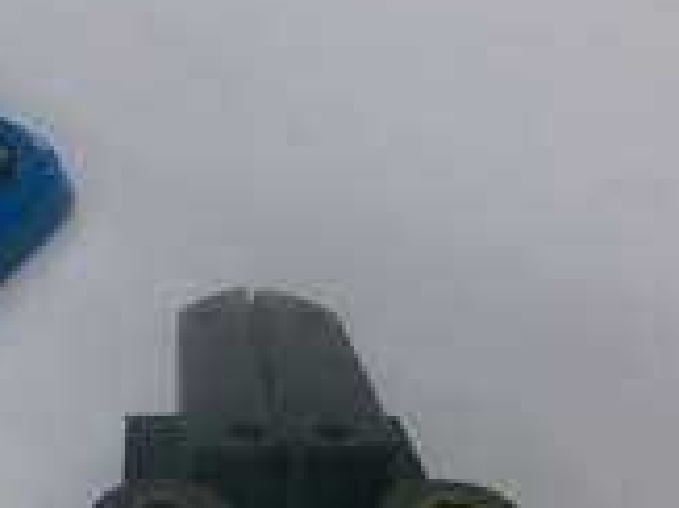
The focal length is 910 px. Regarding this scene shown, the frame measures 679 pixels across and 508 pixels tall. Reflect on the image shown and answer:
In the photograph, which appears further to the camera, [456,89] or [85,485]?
[456,89]

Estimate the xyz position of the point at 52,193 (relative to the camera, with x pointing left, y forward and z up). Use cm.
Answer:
(4.9, 15.1, 1.1)

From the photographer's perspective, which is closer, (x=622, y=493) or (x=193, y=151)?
(x=622, y=493)

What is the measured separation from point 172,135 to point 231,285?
40mm

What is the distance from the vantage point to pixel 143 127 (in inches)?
6.92

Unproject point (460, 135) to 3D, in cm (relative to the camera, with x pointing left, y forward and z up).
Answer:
(-2.2, 18.7, 2.3)

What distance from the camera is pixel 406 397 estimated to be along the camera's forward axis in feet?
0.47

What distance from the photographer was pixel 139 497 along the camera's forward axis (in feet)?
0.22

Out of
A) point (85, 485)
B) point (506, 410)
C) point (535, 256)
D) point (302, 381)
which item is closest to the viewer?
point (302, 381)

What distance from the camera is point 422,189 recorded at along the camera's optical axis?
175 millimetres

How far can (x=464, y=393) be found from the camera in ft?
0.47

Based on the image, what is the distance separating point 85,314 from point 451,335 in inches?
2.35

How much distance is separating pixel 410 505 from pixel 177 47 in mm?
145

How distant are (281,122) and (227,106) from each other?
1.2cm

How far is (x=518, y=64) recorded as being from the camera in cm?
20.4

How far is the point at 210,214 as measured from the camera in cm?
16.3

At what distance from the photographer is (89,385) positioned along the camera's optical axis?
0.13 meters

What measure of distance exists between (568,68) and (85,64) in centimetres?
10.2

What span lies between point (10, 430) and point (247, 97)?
0.09 meters

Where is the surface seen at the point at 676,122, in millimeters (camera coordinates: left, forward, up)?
(-65, 197, 26)

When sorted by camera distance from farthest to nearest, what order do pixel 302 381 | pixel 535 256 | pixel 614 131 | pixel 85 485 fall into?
pixel 614 131
pixel 535 256
pixel 85 485
pixel 302 381

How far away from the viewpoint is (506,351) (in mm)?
151

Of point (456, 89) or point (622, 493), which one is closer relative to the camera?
point (622, 493)
